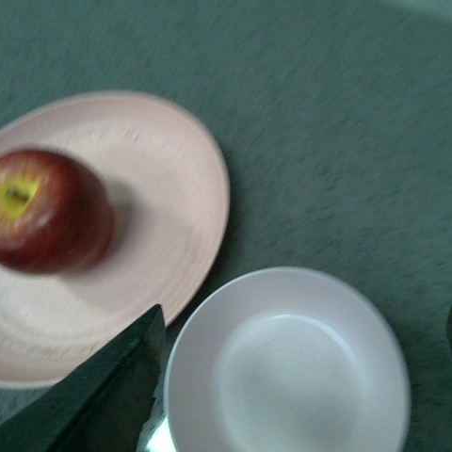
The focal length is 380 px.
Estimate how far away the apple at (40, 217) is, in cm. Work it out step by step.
Real size ≈ 7.4 cm
Edge pixels: (40, 148), (40, 273)
Size in the image = 273 − 148 = 125 px
Distance = focal length × real size ÷ size in the image = 380 × 7.4 ÷ 125 = 22.5 cm
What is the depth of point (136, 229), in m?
0.281
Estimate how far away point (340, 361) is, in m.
0.221
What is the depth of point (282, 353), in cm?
23.0
